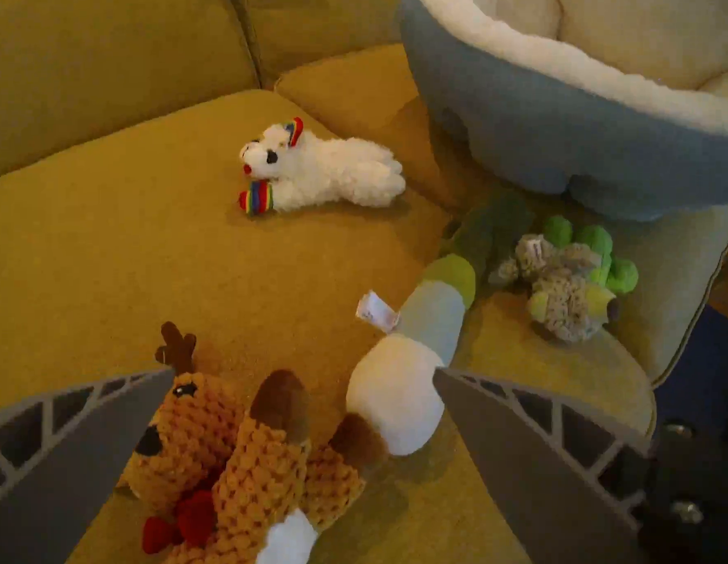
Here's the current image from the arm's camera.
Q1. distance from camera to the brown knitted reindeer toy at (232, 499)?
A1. 0.152m

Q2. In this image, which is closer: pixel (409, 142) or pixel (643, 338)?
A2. pixel (643, 338)

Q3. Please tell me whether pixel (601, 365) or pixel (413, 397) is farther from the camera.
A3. pixel (601, 365)

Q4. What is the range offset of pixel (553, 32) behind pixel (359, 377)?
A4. 0.303m

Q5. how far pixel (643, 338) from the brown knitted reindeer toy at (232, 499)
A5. 0.431m

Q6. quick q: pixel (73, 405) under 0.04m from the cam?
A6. nope

